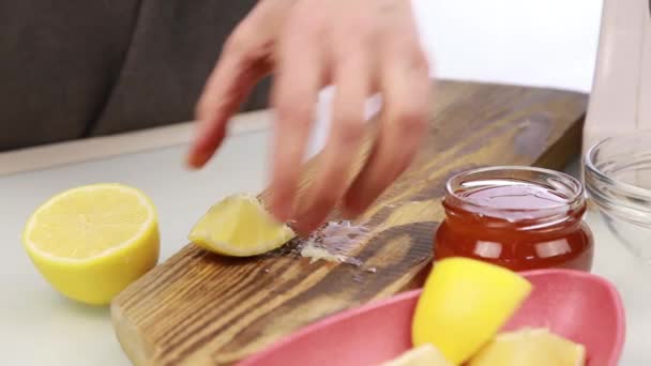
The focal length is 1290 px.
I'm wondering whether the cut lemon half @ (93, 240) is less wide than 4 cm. No
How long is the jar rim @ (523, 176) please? 6.1 cm
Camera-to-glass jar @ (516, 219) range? 54.3 cm
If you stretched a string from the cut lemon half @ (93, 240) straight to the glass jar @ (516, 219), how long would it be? 19.4 cm
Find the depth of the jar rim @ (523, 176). 58.9 cm
